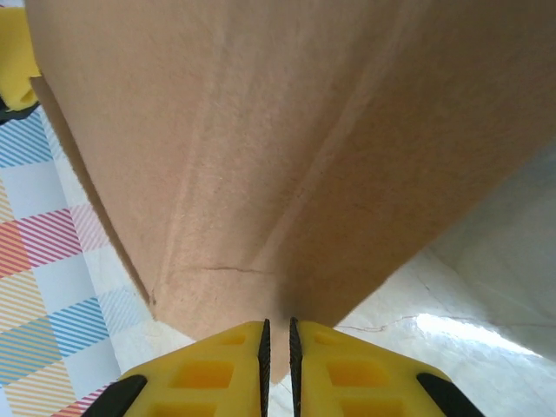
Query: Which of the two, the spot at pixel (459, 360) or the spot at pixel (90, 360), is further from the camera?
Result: The spot at pixel (90, 360).
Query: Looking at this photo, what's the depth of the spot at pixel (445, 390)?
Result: ~5.6cm.
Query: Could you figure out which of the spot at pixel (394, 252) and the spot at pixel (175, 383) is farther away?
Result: The spot at pixel (394, 252).
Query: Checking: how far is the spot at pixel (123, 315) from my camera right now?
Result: ~44.9cm.
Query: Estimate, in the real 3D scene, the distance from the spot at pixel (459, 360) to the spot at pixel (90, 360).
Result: ~72.0cm.
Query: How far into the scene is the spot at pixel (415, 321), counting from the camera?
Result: ~10.0cm.
